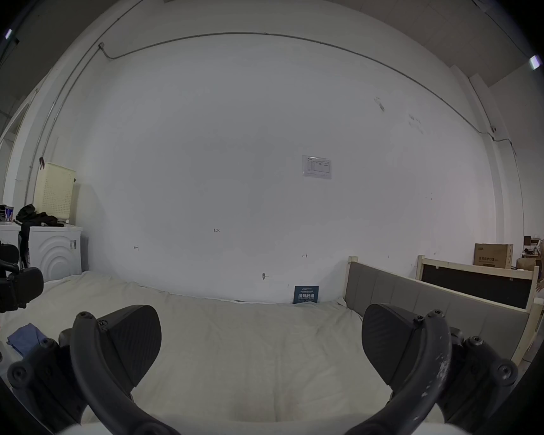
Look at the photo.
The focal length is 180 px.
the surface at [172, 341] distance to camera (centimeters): 53.2
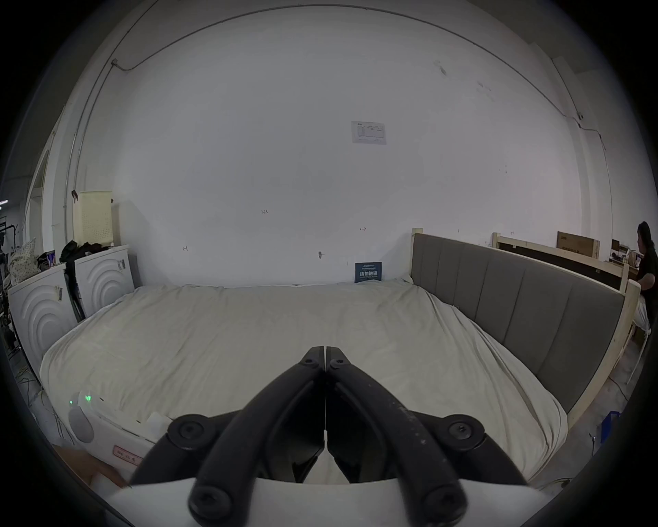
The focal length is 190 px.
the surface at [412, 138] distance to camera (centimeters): 106.9
